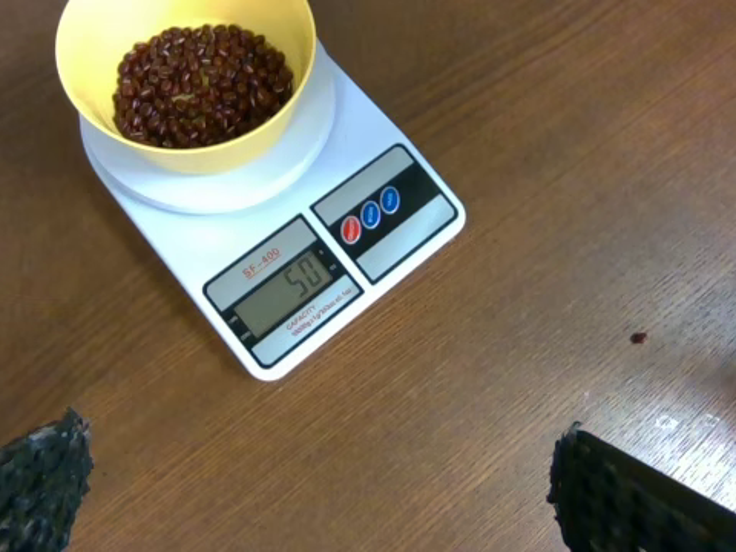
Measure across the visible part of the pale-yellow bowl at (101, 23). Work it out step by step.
Actual span ≈ 11.3 cm
Edges: (63, 86), (304, 86)
Span in the image = 304 − 63 = 241 px
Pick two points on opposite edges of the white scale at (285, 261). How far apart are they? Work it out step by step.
Actual span ≈ 15.1 cm
Edges: (164, 261), (368, 99)
Span in the image = √((368 − 164)² + (261 − 99)²) = 260 px
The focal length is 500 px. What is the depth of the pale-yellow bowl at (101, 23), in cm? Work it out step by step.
Distance = focal length × actual span / span in the image = 500 × 11.3 / 241 = 23.4 cm
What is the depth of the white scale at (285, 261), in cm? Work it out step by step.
Distance = focal length × actual span / span in the image = 500 × 15.1 / 260 = 29.0 cm
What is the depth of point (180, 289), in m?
0.28
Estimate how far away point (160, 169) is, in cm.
26.2
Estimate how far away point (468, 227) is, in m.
0.30
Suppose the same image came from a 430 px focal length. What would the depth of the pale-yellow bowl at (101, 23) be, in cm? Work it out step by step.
Distance = focal length × actual span / span in the image = 430 × 11.3 / 241 = 20.2 cm
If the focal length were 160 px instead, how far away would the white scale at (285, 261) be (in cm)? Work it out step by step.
Distance = focal length × actual span / span in the image = 160 × 15.1 / 260 = 9.3 cm
